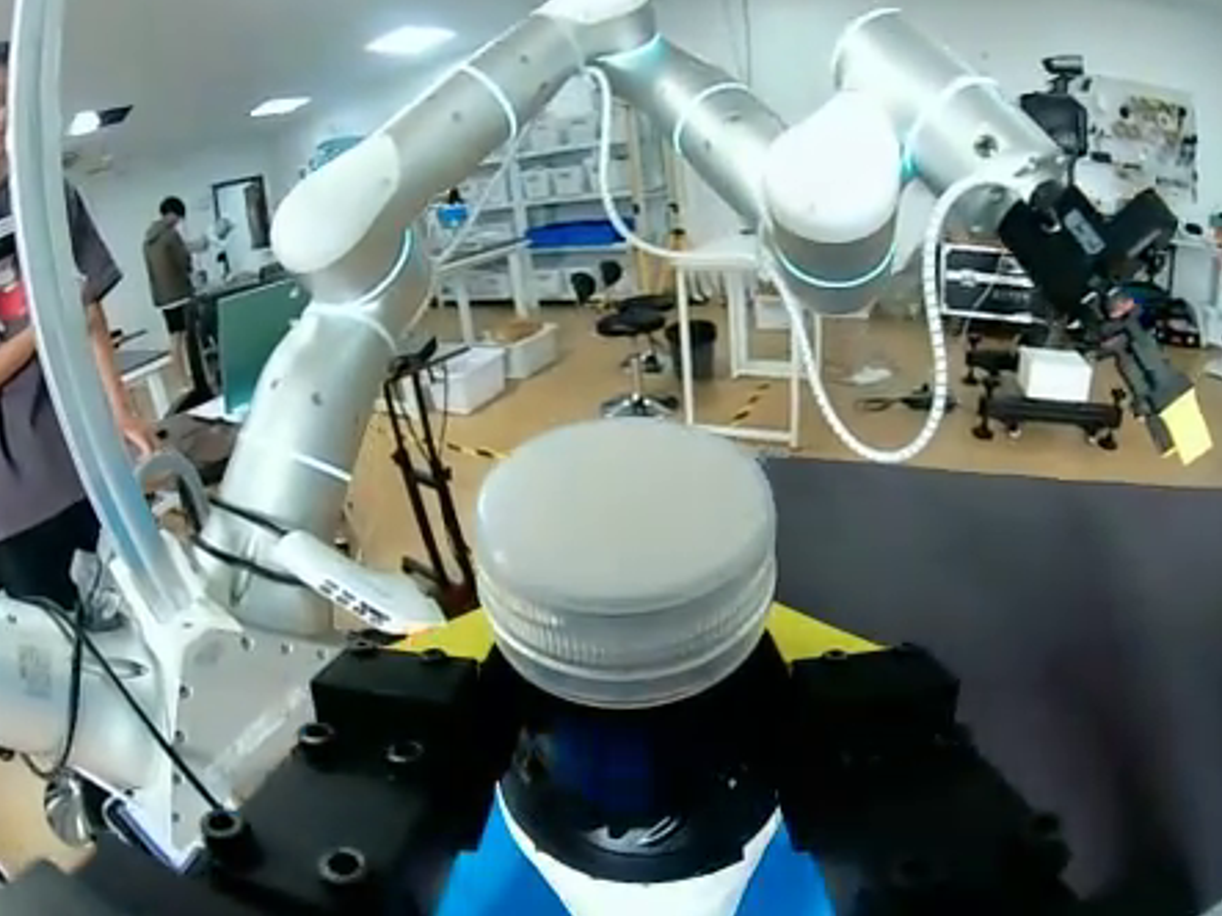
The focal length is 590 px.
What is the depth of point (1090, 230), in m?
0.270
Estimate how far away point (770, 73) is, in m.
3.752
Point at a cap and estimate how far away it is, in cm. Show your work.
Position in the image: (627, 531)
Edges: (478, 564), (773, 564)
Size in the image = 773 - 478 = 295 px
Physical size: about 4.0 cm
Distance from the camera = focal length * physical size / size in the image = 590 * 4.0 / 295 = 8.0 cm
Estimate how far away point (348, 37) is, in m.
3.237
